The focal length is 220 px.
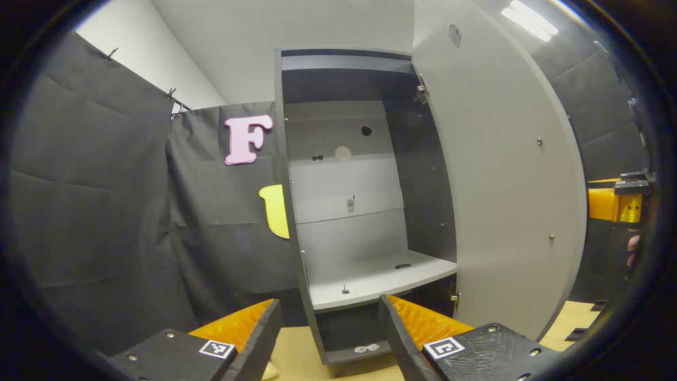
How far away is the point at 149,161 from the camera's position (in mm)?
446

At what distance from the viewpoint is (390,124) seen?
407 millimetres

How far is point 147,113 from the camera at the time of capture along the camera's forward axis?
1.430 ft

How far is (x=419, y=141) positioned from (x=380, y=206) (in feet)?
0.49

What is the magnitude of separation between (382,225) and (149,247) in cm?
57.7

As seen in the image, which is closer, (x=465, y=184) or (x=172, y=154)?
(x=465, y=184)

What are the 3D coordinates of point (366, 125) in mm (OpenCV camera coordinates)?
(56, -145, 409)

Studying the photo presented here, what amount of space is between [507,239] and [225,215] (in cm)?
61.4

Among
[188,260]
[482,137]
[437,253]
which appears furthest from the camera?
[188,260]

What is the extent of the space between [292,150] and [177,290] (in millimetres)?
553

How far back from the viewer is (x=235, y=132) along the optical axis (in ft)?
2.01

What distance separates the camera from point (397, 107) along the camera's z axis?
1.220ft

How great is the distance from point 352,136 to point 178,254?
0.60 metres

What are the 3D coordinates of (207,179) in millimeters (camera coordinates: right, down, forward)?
(-373, -33, 543)

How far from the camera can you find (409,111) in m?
0.34

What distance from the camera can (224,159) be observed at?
1.895ft

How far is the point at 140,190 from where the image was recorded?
1.310ft

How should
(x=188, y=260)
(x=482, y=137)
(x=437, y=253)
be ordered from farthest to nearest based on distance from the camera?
(x=188, y=260), (x=437, y=253), (x=482, y=137)

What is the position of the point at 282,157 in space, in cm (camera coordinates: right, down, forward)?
(-5.4, -3.6, 20.3)

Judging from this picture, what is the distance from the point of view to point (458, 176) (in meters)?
0.25

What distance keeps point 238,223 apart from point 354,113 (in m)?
0.43

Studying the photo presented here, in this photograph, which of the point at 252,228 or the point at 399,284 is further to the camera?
the point at 252,228
